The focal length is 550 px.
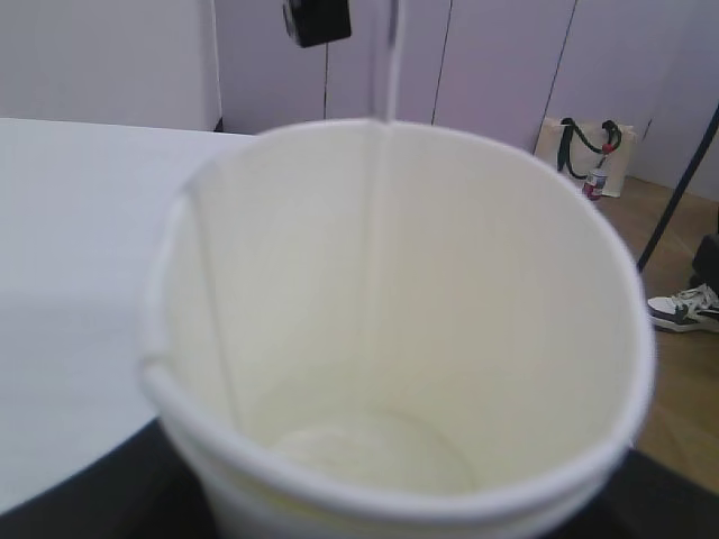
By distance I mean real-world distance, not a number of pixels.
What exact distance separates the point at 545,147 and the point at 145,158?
1587 mm

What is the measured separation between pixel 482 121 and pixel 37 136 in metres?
1.47

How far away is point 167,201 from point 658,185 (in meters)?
1.98

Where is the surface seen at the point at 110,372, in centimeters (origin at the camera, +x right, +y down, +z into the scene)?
(-11.2, 5.4, 25.0)

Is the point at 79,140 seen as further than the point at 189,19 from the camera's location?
No

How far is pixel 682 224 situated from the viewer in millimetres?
1797

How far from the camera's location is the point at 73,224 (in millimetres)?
345

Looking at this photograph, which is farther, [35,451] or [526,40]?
[526,40]

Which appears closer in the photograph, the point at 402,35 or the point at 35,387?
the point at 35,387

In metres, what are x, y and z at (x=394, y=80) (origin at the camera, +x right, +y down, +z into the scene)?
(0.104, -0.501, 1.622)

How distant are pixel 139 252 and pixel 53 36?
1.954 ft

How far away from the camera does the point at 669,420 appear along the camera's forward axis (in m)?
1.11

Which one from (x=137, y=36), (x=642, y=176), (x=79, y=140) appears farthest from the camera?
(x=642, y=176)

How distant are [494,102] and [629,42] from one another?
16.27 inches

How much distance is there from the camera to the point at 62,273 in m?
0.30

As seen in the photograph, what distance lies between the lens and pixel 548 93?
1.69 meters

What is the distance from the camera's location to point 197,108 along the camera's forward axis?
142.5cm

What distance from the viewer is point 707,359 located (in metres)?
1.28

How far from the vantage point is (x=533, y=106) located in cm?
170.7

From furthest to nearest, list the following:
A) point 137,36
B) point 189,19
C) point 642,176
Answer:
1. point 642,176
2. point 189,19
3. point 137,36

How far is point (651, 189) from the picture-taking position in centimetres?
195.7

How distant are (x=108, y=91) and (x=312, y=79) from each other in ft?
2.58

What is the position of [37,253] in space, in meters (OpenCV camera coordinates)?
(-0.183, 0.001, 0.317)
